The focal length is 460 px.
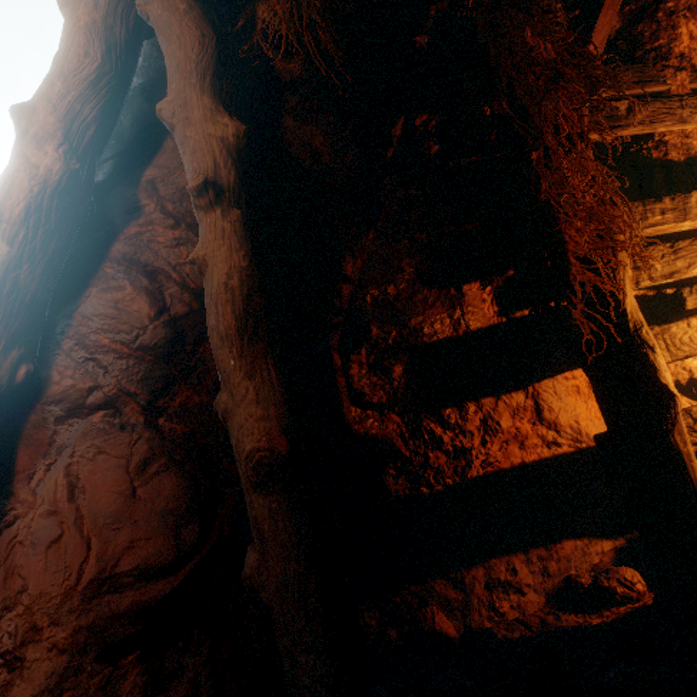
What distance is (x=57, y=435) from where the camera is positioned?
2.17m

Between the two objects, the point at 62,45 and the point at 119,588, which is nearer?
the point at 119,588

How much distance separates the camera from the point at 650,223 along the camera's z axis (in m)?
3.07

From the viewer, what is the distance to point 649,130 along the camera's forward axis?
3214 millimetres

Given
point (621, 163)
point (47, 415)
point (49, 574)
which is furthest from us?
point (621, 163)

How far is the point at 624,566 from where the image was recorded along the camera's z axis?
10.8 feet

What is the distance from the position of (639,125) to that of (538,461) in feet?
7.74

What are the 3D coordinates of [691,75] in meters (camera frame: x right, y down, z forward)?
(2.44, -1.97, 3.36)

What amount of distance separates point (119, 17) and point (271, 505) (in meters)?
2.74

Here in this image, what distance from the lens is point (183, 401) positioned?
7.68 ft

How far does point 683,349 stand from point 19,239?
3.79 metres

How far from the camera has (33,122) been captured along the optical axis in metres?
2.15

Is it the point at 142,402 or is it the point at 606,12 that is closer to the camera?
the point at 142,402

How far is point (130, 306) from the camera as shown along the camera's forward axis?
234 centimetres

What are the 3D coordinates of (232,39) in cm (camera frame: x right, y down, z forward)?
(-76, -202, 279)

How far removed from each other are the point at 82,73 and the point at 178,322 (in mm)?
1412

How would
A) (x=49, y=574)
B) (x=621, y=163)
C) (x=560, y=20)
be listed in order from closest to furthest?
(x=49, y=574) → (x=560, y=20) → (x=621, y=163)

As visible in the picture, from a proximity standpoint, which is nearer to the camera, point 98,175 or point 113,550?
point 113,550

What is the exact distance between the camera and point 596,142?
134 inches

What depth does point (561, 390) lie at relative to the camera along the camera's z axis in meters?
3.37

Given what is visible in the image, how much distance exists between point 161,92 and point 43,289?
5.12ft

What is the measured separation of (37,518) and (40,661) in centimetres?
57

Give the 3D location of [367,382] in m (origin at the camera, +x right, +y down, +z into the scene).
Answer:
(0.10, 0.20, 2.87)
